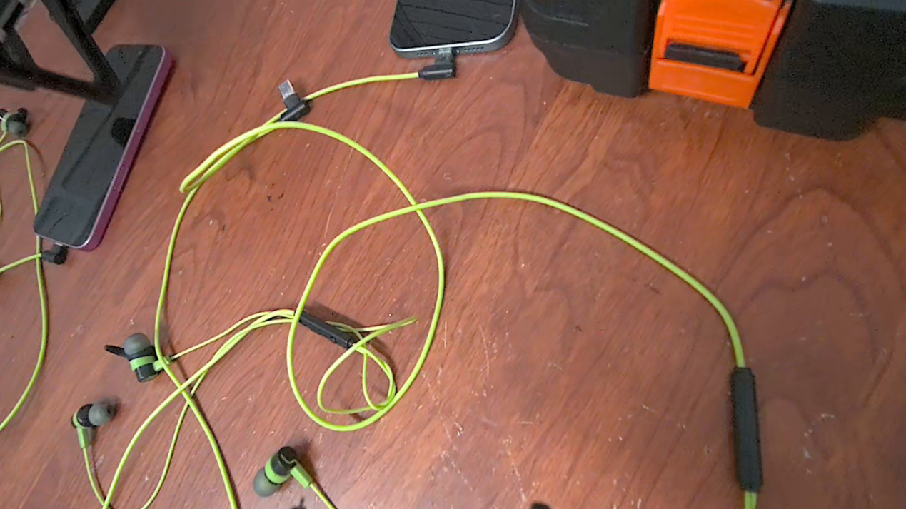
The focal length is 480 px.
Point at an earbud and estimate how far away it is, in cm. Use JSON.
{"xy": [284, 467], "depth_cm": 20.6}
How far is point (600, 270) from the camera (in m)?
0.194
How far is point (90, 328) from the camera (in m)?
0.295
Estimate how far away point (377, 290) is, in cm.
22.8
